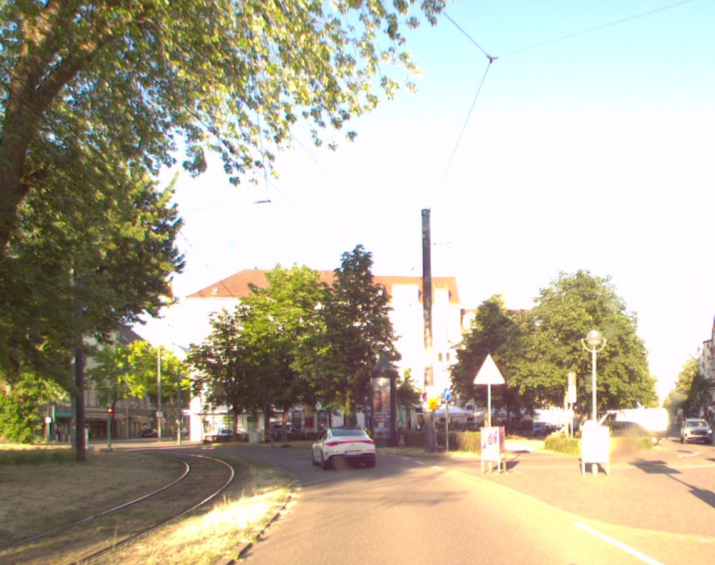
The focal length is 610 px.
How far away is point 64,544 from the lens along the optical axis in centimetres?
854

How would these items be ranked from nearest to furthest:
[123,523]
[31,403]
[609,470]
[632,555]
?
[632,555] < [123,523] < [609,470] < [31,403]

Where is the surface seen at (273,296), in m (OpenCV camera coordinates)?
(-5.80, 1.30, 47.55)

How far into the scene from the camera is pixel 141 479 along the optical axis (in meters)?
18.7

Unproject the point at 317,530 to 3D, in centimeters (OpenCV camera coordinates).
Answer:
(-60, 357, 864)

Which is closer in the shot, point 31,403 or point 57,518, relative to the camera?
point 57,518

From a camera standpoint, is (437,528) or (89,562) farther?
(437,528)

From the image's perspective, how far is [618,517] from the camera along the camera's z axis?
8029 millimetres

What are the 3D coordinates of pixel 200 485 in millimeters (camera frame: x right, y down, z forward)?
(-4188, 5457, 16804)

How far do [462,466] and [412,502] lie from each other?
9.39 meters

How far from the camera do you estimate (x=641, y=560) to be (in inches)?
219

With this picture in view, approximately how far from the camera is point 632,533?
6883 millimetres

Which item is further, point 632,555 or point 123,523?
point 123,523

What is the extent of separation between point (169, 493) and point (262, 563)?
939 centimetres

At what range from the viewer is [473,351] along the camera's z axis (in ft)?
129

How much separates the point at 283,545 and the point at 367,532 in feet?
4.04

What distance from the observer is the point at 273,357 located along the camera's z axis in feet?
146

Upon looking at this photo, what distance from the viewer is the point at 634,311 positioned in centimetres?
3614

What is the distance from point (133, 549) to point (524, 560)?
5.23 meters

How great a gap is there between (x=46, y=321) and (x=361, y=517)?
32.4 ft

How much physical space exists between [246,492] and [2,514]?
4906 millimetres

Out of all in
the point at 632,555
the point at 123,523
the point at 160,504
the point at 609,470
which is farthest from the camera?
the point at 609,470

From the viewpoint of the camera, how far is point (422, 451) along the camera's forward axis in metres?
27.0
